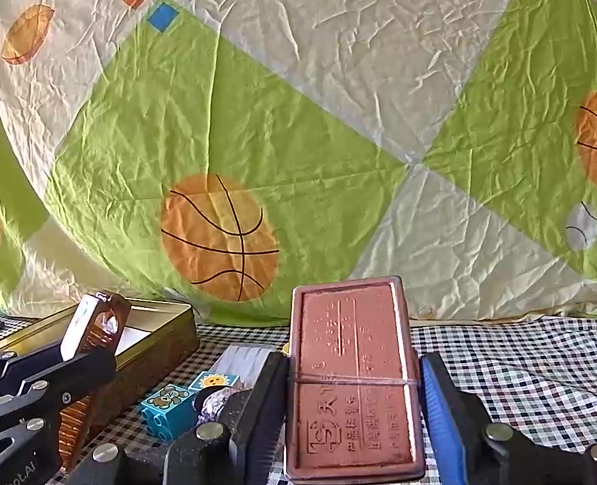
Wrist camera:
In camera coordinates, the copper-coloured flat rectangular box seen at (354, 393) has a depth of 4.0 in.
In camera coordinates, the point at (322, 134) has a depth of 15.9 in.
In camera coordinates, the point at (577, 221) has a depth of 14.9 in.
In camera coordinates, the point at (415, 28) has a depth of 14.7 in.
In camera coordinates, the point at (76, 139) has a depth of 17.1 in.
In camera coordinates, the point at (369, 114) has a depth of 15.6 in.
